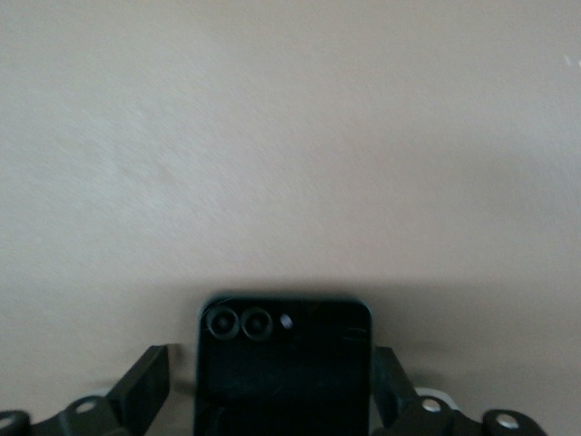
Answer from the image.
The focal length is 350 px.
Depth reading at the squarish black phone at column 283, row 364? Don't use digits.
fifteen centimetres
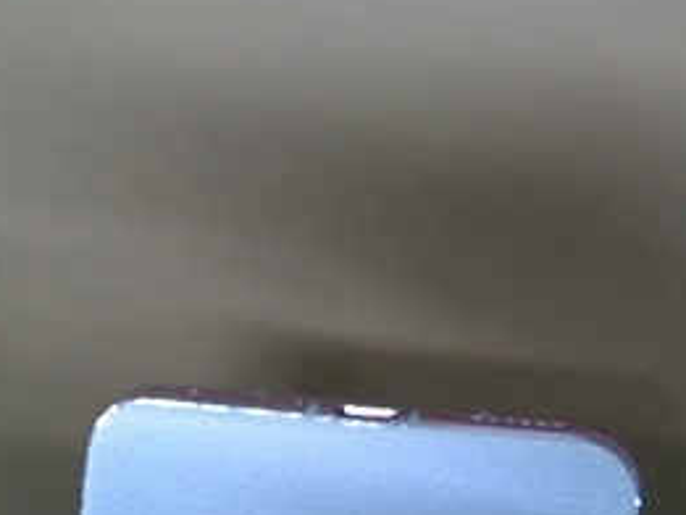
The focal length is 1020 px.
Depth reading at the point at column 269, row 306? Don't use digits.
twenty-one centimetres
